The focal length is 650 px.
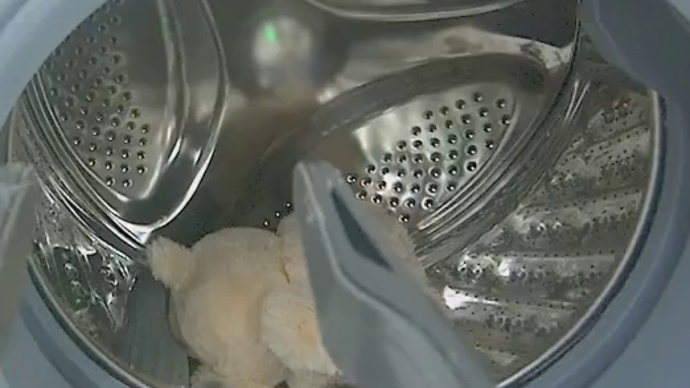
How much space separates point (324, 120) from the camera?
618mm

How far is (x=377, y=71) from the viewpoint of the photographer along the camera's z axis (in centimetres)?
60.8

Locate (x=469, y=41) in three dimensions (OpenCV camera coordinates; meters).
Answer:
(0.107, -0.137, 0.614)

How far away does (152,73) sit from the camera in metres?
0.570

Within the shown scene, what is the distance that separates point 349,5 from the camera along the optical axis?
1.893 ft

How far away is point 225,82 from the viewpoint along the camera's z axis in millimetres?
586

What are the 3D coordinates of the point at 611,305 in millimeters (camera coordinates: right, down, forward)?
(120, 52, 344)

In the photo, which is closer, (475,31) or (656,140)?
(656,140)

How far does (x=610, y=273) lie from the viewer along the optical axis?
13.44 inches

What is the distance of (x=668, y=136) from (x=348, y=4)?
1.120 ft

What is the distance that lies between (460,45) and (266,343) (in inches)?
12.55

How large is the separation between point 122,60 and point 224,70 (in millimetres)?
94

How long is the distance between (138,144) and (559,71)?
0.394m

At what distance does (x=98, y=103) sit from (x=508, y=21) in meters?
0.373

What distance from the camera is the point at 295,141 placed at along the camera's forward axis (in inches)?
24.38

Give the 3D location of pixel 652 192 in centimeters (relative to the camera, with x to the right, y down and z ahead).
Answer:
(12.4, -0.2, 30.7)

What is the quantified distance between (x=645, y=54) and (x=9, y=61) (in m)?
0.228

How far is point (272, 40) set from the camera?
577mm

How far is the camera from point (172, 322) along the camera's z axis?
0.529m
